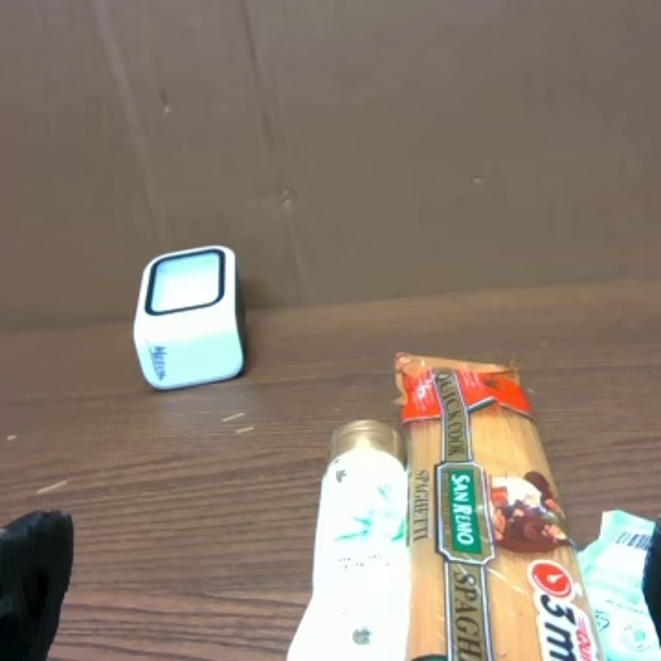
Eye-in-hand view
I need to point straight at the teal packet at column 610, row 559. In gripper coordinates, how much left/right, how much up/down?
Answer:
Right 12.0 centimetres, then down 14.5 centimetres
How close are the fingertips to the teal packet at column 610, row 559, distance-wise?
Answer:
Around 23.4 centimetres
